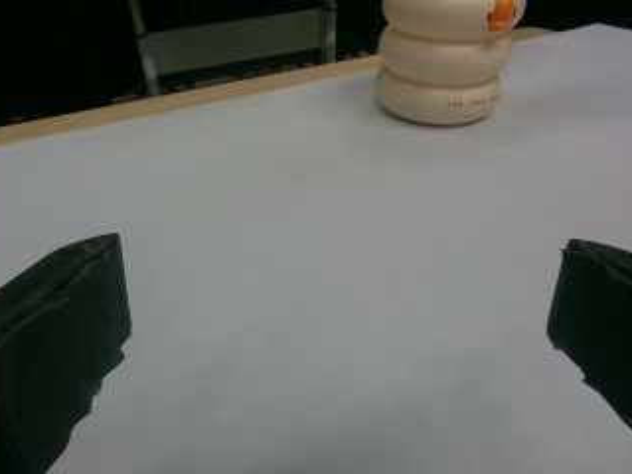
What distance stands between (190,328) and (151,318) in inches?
0.80

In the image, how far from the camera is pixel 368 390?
0.165 meters

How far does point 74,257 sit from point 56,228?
0.202m

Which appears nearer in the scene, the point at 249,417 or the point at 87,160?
the point at 249,417

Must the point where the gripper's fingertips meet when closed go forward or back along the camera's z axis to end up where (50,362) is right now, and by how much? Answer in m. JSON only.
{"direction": "back", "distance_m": 0.052}

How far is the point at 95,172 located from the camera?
29.2cm

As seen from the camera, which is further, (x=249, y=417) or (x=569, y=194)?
(x=569, y=194)

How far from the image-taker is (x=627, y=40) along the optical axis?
21.03 inches

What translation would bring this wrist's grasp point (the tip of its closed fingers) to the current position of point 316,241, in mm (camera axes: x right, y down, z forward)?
(-5, -4, 122)

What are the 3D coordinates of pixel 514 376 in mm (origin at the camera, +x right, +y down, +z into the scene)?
(78, 55, 171)

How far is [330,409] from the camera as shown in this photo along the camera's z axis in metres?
0.159

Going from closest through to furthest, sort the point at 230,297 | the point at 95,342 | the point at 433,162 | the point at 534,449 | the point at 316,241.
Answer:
the point at 95,342
the point at 534,449
the point at 230,297
the point at 316,241
the point at 433,162

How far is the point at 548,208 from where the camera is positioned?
260mm

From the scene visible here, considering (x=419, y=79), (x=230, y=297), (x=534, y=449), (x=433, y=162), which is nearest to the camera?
(x=534, y=449)

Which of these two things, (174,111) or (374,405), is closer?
(374,405)

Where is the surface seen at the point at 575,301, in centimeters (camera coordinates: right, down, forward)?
(5.0, 1.2, 8.5)

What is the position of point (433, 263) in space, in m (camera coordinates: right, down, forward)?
(0.060, 0.014, 0.221)

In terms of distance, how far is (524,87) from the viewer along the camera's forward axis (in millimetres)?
414

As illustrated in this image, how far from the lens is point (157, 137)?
13.14 inches

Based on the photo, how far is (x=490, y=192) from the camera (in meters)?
0.273

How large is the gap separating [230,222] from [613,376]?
0.663 ft

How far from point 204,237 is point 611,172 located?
268 millimetres

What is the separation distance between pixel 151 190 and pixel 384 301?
0.169 metres

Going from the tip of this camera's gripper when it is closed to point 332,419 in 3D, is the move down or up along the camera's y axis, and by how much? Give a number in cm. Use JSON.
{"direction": "down", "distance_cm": 6.0}

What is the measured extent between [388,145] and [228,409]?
8.99 inches

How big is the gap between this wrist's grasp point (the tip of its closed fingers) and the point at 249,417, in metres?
0.080

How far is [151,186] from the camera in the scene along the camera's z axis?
10.97 inches
